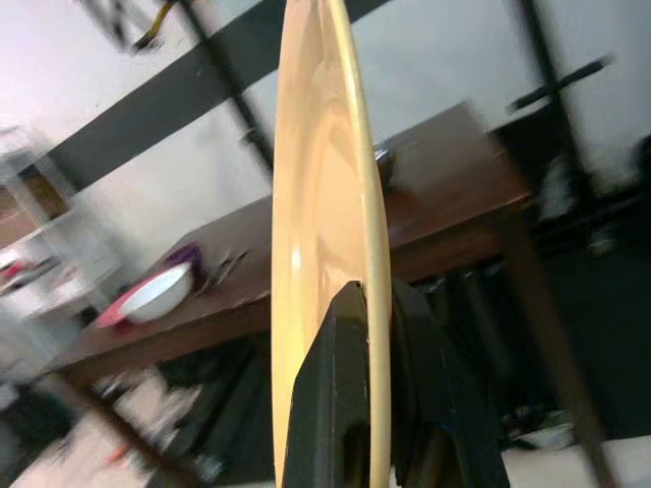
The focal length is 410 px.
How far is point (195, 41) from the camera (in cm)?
108.3
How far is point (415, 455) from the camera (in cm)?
6.5
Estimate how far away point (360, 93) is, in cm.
7.3
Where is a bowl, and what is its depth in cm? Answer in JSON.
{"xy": [161, 294], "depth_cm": 78.9}
